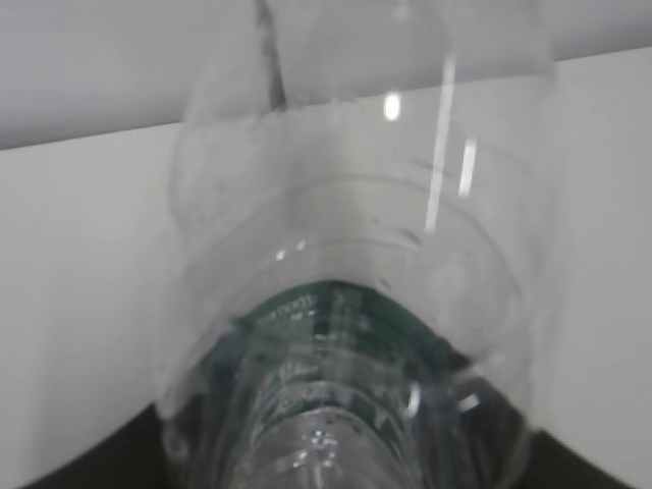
A string stretched from the point at (x=101, y=399) to the point at (x=568, y=143) would measure 22.1 cm.
Measured from the camera, the point at (x=568, y=143) is 22.9 cm away.
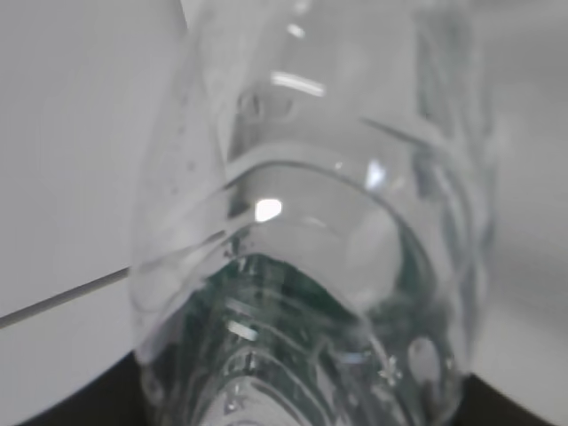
A string stretched from the point at (x=82, y=86) to the point at (x=522, y=327) would measure 33.1 cm.
Measured from the camera, the point at (x=61, y=169) is 32.6 cm away.
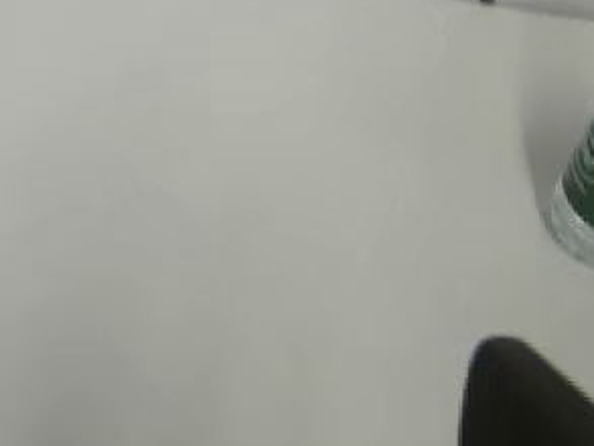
A string stretched from the point at (x=286, y=442) to the point at (x=534, y=369) would measure 31.0 cm.
Measured from the camera, the point at (x=140, y=309) is 44.3 cm away.
